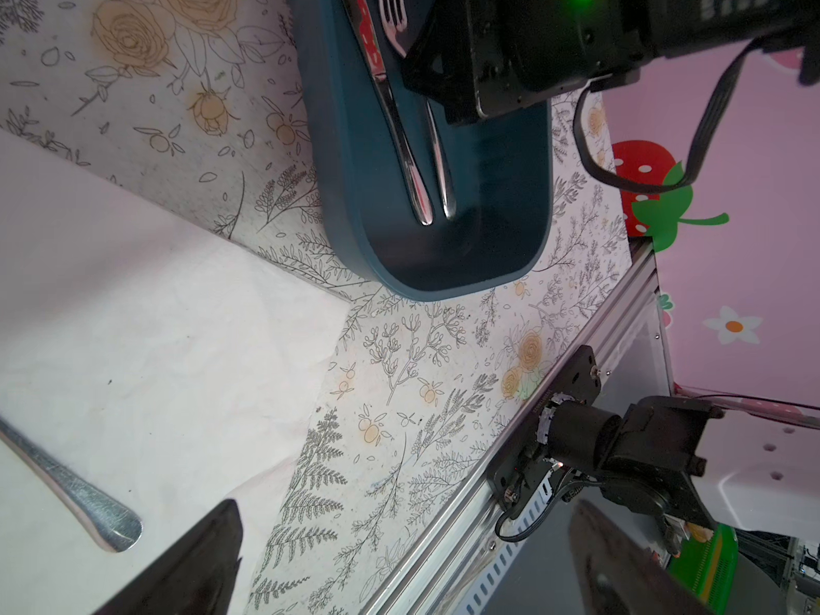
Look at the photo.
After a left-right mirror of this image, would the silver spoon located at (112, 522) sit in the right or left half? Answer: right
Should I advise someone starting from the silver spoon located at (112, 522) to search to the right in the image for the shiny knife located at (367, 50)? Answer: yes
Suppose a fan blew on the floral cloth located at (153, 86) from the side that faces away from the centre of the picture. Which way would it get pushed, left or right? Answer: right
